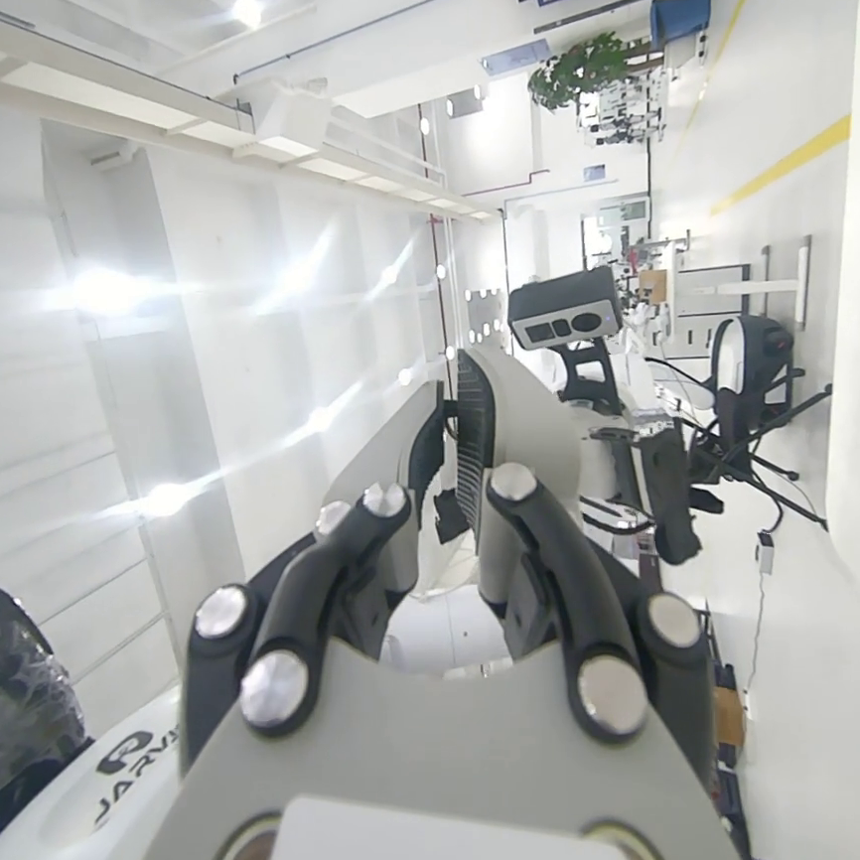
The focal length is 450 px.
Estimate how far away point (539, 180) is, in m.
7.451
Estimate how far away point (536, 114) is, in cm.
705.7
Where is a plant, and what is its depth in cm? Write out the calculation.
Position in the image: (596, 62)
Opposite edges: (576, 44), (598, 89)
Span in the image = √((598 − 576)² + (89 − 44)²) = 50 px
Actual span ≈ 51.4 cm
Depth = focal length × actual span / span in the image = 450 × 51.4 / 50 = 462.6 cm
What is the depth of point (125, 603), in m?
4.326
